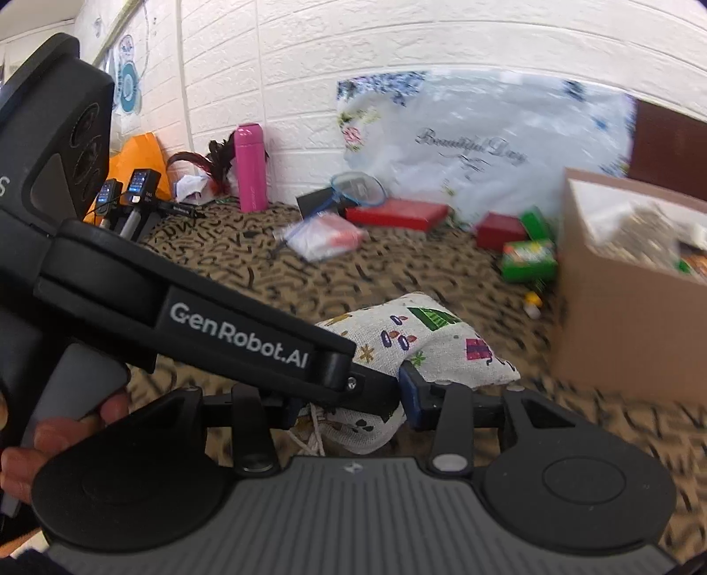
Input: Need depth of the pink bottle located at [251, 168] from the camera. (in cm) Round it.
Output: 65 cm.
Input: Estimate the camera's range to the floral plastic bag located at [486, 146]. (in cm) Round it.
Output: 44 cm.
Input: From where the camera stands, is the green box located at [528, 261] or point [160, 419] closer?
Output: Point [160, 419].
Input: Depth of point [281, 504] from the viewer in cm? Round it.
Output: 5 cm.
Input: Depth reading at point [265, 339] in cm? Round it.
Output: 7 cm.
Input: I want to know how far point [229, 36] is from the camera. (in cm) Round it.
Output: 58 cm.
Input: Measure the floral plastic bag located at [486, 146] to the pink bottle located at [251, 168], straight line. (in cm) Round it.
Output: 48 cm.
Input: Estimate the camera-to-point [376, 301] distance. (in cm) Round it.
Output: 35 cm.
